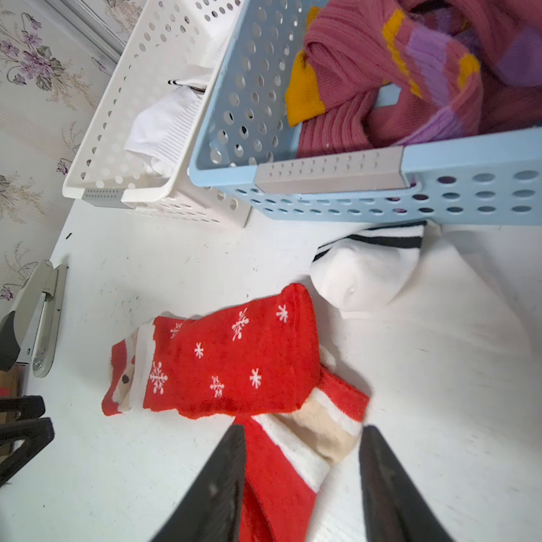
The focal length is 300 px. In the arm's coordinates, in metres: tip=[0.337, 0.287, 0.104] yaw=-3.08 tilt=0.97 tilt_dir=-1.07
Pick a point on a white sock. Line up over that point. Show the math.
White sock: at (362, 268)
Going straight down, the gripper lands at: (388, 424)
Error right in the picture ~ 0.003 m
Error up in the picture ~ 0.077 m
Picture right, in the arm's axes = (cos(yaw), sin(yaw)) = (cos(-3.08), sin(-3.08)) = (-0.998, -0.062)
Picture up, in the arm's axes = (-sin(yaw), cos(yaw)) = (0.062, -0.998)
Move = error right * picture right + error up * picture up = 0.003 * (-0.998, -0.062) + 0.077 * (0.062, -0.998) = (0.002, -0.077) m
Goal = tip + move = (0.337, 0.287) + (0.002, -0.077) = (0.339, 0.210) m
Length of the move = sqrt(0.002**2 + (-0.077)**2) = 0.077 m
Lined up before the move (within 0.02 m)? 0.077 >= 0.02, so no
